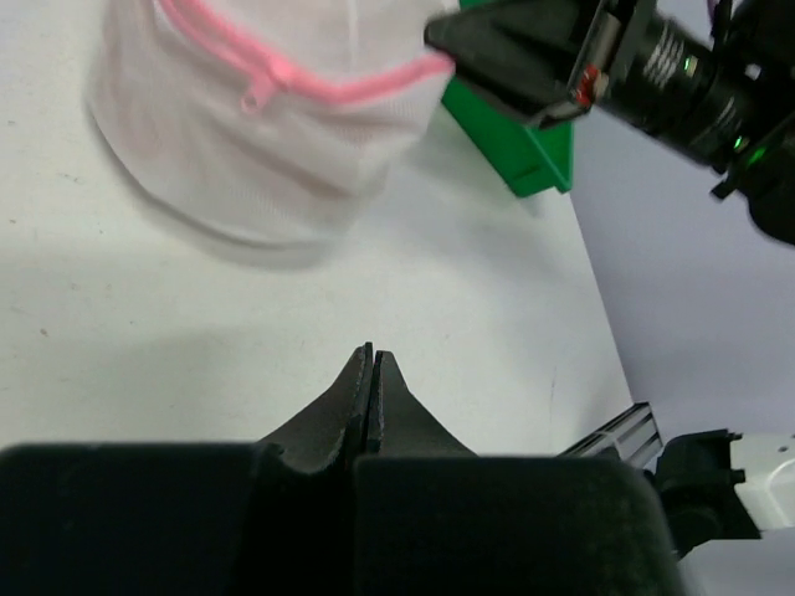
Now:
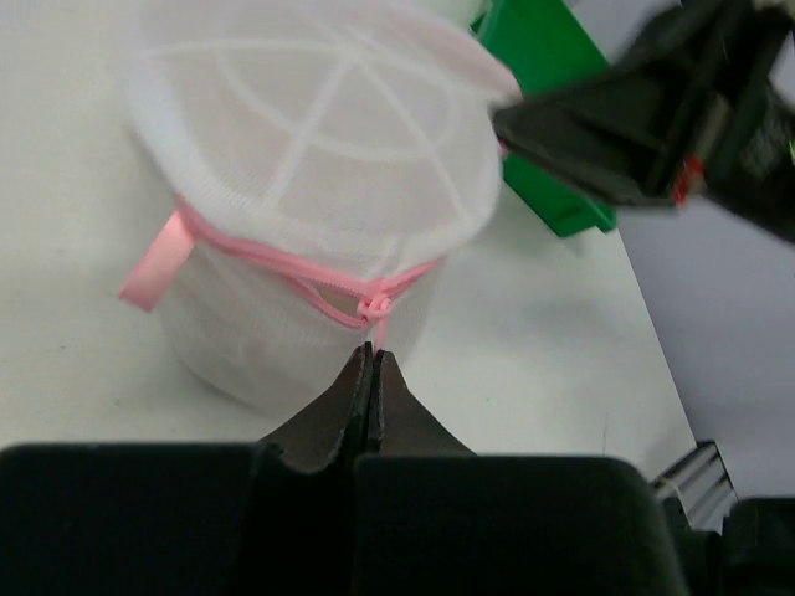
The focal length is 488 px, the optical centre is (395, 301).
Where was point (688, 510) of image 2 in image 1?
[626, 458]
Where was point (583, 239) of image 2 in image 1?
[539, 200]
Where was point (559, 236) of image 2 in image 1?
[517, 196]
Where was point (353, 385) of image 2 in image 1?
on the gripper
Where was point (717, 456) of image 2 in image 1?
[650, 416]
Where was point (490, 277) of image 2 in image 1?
[450, 221]
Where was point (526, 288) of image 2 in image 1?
[484, 237]
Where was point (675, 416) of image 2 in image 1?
[615, 374]
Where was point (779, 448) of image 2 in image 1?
[704, 406]
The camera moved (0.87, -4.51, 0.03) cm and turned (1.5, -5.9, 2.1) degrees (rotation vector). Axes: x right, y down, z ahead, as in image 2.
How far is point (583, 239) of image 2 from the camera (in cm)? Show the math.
Same point in image 1: (539, 200)
Lens distortion: small
With the camera's turn undone = (539, 200) rotated by (-1.5, 5.9, -2.1) degrees = (591, 204)
Disparity in y = 204 - 239 = -35 px
Pixels from centre = 204 - 301 = -97 px
Depth = (focal length * move down - pixels from centre * move ahead) / disparity = (488 * (-4.51) - (-97) * 0.03) / (-35) = (-2200.88 - (-2.91)) / (-35) = -2197.97 / (-35) = 62.8 cm
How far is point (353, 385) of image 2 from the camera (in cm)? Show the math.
Same point in image 1: it moves with the camera, so can't triangulate
Depth by eye: about 11.1 cm
